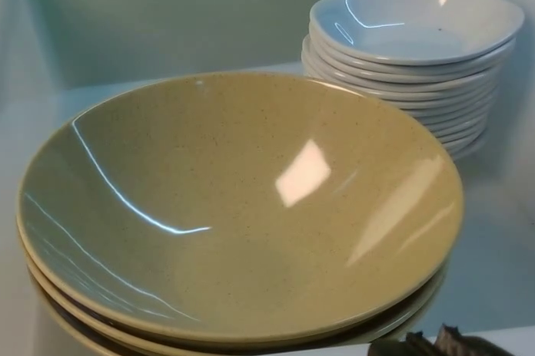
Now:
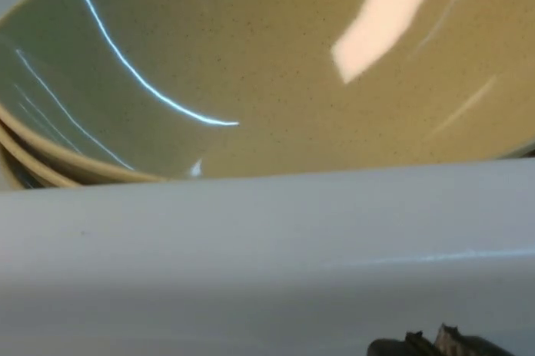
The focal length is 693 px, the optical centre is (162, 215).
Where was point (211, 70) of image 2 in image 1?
[186, 179]
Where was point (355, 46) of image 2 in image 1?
[297, 159]
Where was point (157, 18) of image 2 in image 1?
[141, 143]
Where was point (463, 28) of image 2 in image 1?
[377, 153]
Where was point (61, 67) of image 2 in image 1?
[71, 198]
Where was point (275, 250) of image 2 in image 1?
out of view
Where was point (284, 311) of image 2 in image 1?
out of view
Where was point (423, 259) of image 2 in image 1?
out of view
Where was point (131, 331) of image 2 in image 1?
out of view
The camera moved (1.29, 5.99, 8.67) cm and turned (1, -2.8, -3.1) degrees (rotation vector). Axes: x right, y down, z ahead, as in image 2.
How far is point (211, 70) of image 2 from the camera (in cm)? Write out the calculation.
Same point in image 1: (186, 179)
Lens distortion: small
With the camera's turn undone = (186, 179) rotated by (-1, 2.8, 3.1) degrees = (222, 193)
Parallax in y = 193 − 70 = 123 px
Pixels from centre = 193 − 215 = -22 px
Depth = (focal length × move down − pixels from centre × move ahead) ÷ parallax = (693 × 5.99 − (-22) × 8.67) ÷ 123 = (4151.07 − (-190.74)) ÷ 123 = 4341.81 ÷ 123 = 35.3 cm
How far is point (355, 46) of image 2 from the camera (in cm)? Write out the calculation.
Same point in image 1: (297, 159)
Lens distortion: small
With the camera's turn undone = (297, 159) rotated by (-1, 2.8, 3.1) degrees = (335, 179)
Parallax in y = 179 − 46 = 133 px
Pixels from centre = 179 − 215 = -36 px
Depth = (focal length × move down − pixels from centre × move ahead) ÷ parallax = (693 × 5.99 − (-36) × 8.67) ÷ 133 = (4151.07 − (-312.12)) ÷ 133 = 4463.19 ÷ 133 = 33.6 cm
